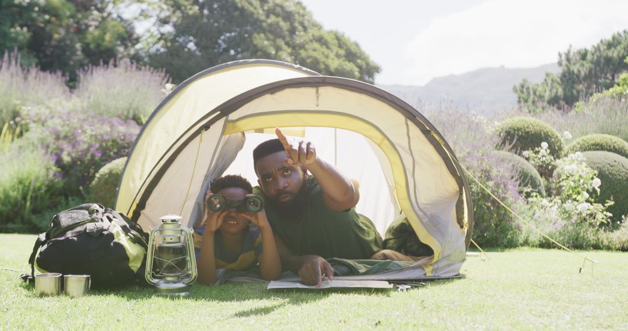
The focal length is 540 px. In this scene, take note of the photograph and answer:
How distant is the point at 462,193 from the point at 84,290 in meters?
2.57

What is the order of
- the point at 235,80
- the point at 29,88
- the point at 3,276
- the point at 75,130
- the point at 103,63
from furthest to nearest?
the point at 103,63, the point at 29,88, the point at 75,130, the point at 235,80, the point at 3,276

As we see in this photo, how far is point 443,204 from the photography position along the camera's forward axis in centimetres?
393

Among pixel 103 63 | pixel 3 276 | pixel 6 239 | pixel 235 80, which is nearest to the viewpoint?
pixel 3 276

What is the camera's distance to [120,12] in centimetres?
1620

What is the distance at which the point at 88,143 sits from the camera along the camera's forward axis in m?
7.24

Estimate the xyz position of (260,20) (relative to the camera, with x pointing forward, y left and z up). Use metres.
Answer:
(16.14, 1.60, 4.31)

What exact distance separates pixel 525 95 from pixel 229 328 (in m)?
19.0

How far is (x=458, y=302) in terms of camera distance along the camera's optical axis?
2.89m

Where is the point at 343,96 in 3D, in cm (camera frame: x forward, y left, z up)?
(379, -21, 48)

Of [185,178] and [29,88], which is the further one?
[29,88]

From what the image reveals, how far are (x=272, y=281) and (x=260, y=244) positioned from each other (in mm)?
356

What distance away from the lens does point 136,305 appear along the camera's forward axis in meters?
2.79

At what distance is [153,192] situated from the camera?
3.92m

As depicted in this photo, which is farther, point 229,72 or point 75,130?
point 75,130

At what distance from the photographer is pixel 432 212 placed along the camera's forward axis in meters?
3.89

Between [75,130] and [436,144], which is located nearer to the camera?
[436,144]

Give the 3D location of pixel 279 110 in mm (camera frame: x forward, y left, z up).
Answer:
(4129, 258, 422)

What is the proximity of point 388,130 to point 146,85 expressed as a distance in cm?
639

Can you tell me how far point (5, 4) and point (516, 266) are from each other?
13874mm

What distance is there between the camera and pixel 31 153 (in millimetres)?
7113

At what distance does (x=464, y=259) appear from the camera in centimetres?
388

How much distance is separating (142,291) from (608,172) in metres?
5.95
